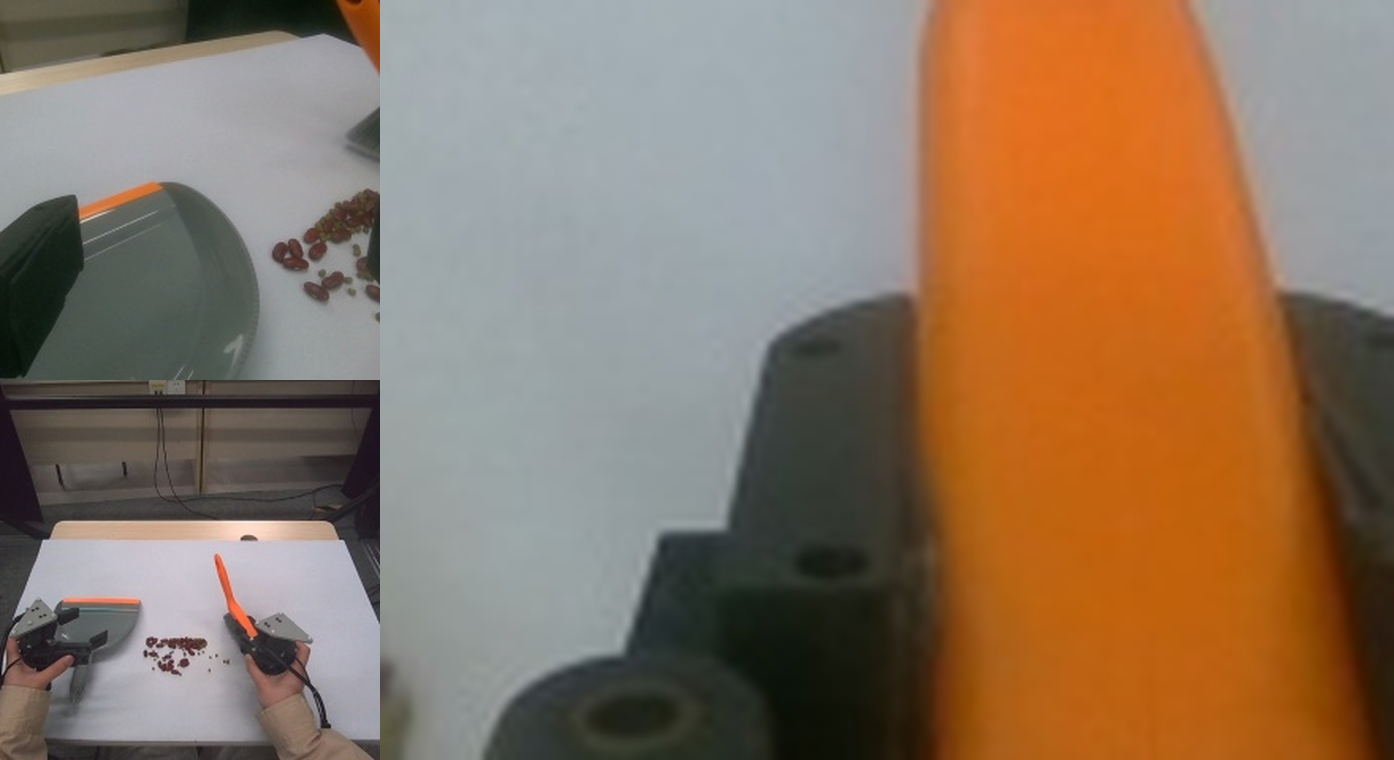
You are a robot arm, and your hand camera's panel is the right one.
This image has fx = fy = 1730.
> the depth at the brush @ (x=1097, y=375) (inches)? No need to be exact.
4 in
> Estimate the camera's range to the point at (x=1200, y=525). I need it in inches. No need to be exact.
3 in
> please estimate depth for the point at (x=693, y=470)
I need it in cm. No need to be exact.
19 cm
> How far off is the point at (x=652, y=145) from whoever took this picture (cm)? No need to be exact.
24 cm
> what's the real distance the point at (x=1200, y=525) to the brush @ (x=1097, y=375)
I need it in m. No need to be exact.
0.01 m
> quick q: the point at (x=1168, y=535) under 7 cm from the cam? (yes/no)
no
